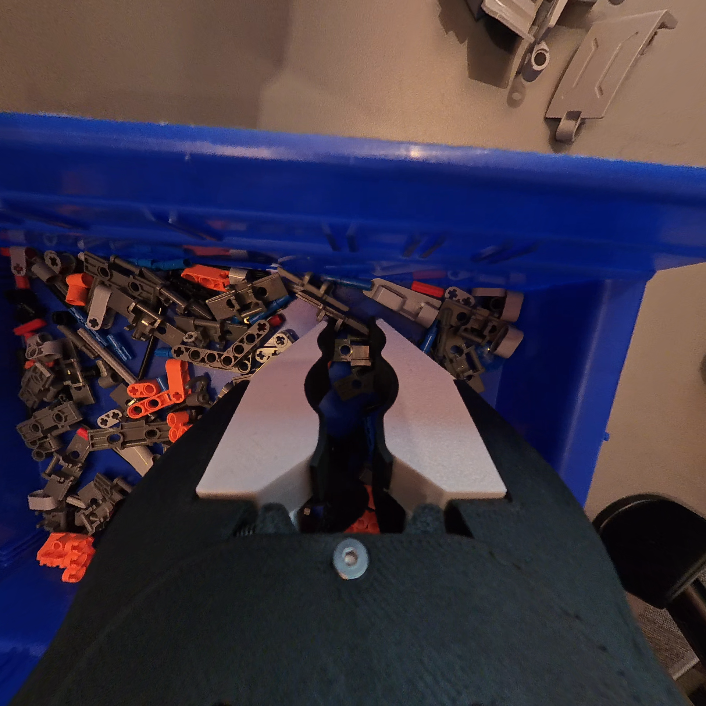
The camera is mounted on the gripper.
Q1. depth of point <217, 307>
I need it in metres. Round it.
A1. The distance from the camera to point <217, 307> is 0.14 m.

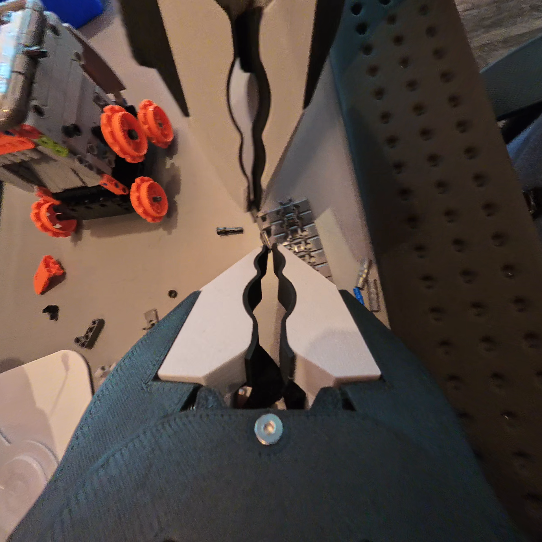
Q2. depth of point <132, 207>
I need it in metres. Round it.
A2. The distance from the camera to point <132, 207> is 0.21 m.

